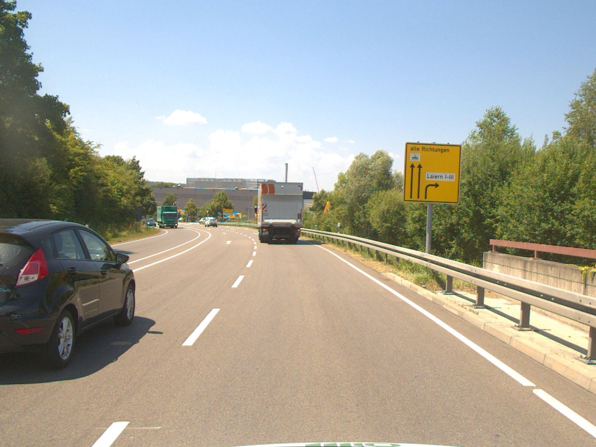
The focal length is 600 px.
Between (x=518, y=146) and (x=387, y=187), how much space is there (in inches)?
1325

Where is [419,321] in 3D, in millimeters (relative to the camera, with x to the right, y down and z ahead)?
(1858, 1433, 9169)

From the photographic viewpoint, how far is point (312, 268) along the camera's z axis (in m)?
18.9

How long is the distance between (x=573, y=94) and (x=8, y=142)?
89.2 feet

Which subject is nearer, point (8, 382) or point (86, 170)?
point (8, 382)

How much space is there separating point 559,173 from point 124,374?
80.9 feet

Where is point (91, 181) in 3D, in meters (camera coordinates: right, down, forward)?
(-16.06, -3.13, 47.51)

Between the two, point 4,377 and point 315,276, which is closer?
point 4,377

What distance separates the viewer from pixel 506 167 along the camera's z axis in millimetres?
32737

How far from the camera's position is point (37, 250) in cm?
592

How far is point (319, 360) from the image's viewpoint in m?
6.67

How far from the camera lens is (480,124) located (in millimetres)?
37378

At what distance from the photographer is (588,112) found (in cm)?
2925

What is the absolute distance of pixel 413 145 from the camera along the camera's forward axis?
828 inches

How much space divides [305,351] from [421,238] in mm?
40854

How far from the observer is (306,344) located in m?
7.51

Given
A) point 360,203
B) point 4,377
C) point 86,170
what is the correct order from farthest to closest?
point 360,203 → point 86,170 → point 4,377

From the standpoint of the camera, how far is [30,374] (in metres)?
5.43

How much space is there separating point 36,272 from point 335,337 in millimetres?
3836

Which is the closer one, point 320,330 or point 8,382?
point 8,382

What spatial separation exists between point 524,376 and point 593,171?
18010 millimetres

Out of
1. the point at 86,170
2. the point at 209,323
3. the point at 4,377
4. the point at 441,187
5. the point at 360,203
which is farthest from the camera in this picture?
the point at 360,203

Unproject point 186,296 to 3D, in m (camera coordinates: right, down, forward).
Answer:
(-2.19, 1.37, 11.92)
